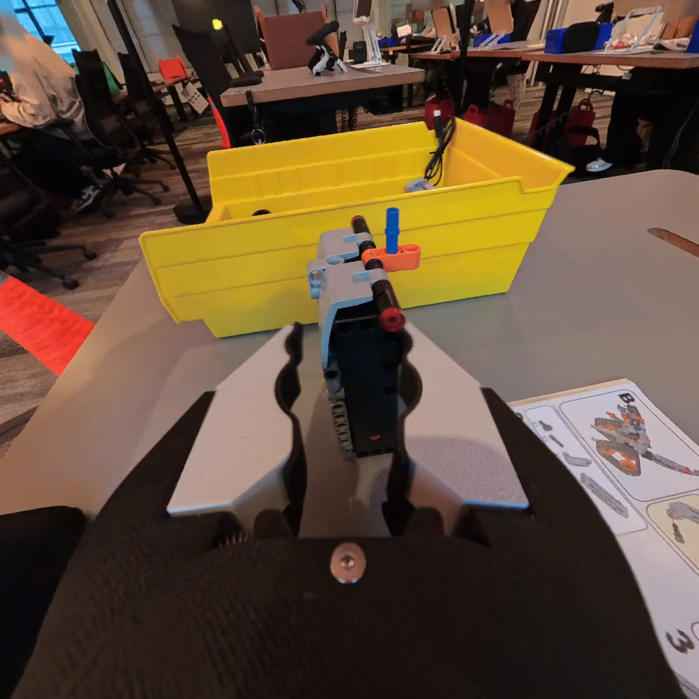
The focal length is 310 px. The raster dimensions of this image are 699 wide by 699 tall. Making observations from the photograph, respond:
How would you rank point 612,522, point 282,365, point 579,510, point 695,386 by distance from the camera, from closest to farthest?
point 579,510 → point 282,365 → point 612,522 → point 695,386

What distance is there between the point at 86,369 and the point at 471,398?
307 mm

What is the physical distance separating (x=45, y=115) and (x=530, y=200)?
336.9 centimetres

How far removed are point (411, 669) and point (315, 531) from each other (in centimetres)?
12.9

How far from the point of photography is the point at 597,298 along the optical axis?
259 mm

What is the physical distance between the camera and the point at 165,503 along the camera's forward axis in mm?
63

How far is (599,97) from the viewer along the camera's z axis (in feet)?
12.414

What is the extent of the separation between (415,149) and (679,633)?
41.9 centimetres

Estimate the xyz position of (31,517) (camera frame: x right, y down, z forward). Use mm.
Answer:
(-160, 84, 156)

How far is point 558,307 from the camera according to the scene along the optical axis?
256 millimetres

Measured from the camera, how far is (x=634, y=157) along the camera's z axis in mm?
2044

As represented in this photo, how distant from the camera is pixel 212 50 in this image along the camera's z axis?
1516 millimetres

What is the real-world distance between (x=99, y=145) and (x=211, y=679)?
3.658m

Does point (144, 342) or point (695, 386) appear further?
point (144, 342)

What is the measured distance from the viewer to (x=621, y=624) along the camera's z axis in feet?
0.152

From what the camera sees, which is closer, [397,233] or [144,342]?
[397,233]

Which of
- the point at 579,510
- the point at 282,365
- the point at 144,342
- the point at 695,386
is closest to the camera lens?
the point at 579,510

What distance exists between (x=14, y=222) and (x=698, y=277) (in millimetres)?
2575

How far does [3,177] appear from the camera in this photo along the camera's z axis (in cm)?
166.1

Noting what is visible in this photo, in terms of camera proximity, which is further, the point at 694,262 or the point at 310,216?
the point at 694,262

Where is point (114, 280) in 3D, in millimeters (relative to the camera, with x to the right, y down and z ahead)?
(-1415, -420, 1861)

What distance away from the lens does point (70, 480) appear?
0.621ft

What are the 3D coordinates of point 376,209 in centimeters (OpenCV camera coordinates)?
(1.8, -9.0, 19.7)
